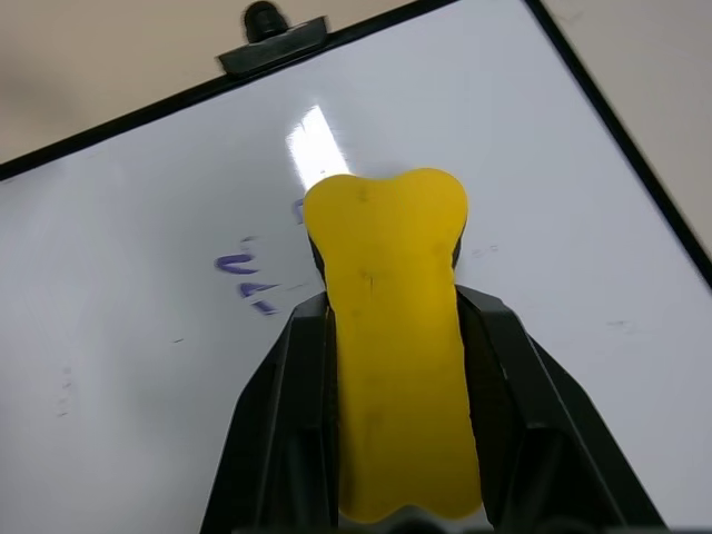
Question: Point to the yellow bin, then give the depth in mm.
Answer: Yellow bin not found.

Question: distance from camera to the point at (328,131)? Use mm.
Answer: 121

Question: Point to a yellow eraser, then give the depth in mm.
Answer: (395,334), 83 mm

Question: In three-dimensional space, how far apart are the point at (336,267) and the point at (95,429)? Use mm.
Answer: 71

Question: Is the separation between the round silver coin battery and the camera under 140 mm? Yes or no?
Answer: Round silver coin battery not visible.

